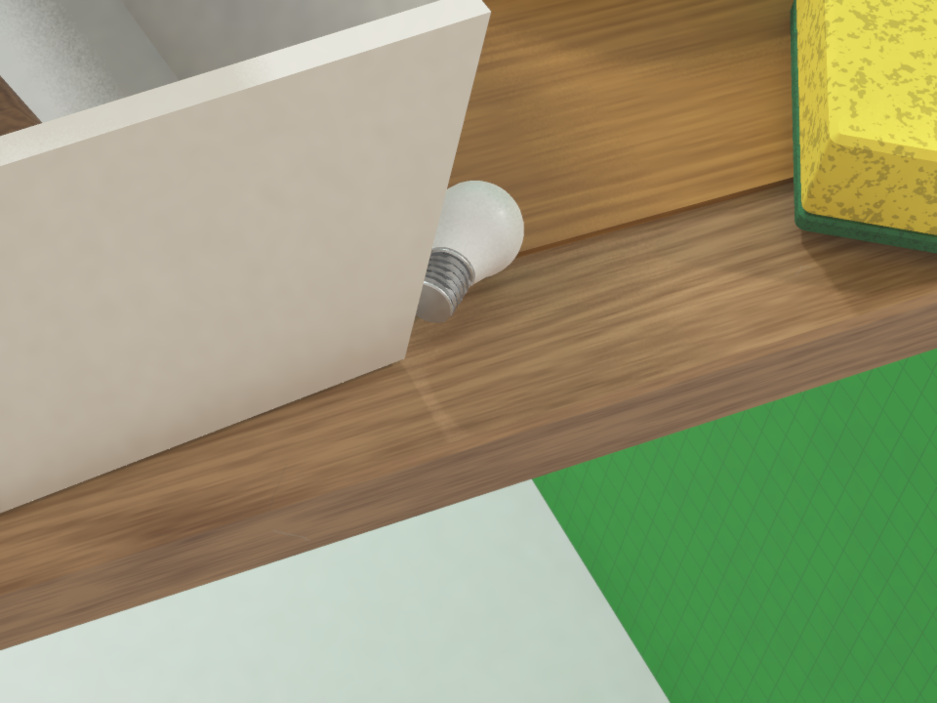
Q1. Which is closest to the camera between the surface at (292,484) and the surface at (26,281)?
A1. Of the surface at (292,484) and the surface at (26,281), the shallower in depth is the surface at (26,281).

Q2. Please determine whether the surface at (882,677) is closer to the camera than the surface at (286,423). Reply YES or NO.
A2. NO

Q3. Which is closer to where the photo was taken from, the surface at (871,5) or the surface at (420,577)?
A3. Of the two, the surface at (871,5) and the surface at (420,577), the one nearest the camera is the surface at (871,5).

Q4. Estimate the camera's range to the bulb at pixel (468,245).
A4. The camera sees the bulb at pixel (468,245) at a depth of 65.2 cm.

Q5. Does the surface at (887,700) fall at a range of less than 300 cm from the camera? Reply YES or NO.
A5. YES

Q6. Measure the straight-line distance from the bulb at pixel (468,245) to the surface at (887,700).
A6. The segment joining the bulb at pixel (468,245) and the surface at (887,700) has a length of 74.1 cm.

